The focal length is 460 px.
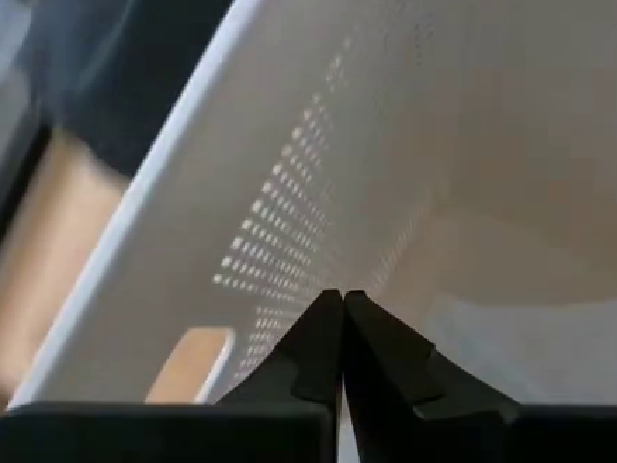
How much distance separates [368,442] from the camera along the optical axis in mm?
80

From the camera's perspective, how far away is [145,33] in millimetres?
228

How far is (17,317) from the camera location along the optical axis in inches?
12.35

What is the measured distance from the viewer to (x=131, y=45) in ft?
0.751

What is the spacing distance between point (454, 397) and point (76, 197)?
0.320 metres

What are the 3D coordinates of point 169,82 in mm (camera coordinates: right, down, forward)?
(-69, -74, 226)

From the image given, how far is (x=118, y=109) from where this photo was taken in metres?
0.229

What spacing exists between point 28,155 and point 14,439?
358 millimetres

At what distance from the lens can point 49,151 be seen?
330 mm

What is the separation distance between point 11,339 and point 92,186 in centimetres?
12.0

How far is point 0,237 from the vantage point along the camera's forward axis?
32.8 cm

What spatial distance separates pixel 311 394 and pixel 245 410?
2.7 cm

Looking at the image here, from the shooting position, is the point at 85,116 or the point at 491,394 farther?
the point at 85,116

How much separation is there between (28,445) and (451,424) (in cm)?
3.9

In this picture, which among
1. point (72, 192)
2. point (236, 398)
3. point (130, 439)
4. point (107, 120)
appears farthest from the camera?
point (72, 192)

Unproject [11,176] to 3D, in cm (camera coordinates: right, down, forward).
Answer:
(-22.0, -4.1, 33.4)

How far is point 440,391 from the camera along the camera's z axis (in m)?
0.061

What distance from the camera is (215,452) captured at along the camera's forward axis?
0.035 metres

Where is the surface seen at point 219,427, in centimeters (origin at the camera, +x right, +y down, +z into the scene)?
(-0.7, 1.5, 3.4)

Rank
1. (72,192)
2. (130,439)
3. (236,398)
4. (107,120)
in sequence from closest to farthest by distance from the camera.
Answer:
(130,439), (236,398), (107,120), (72,192)

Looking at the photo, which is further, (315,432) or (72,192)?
(72,192)

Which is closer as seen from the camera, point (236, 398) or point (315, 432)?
point (315, 432)
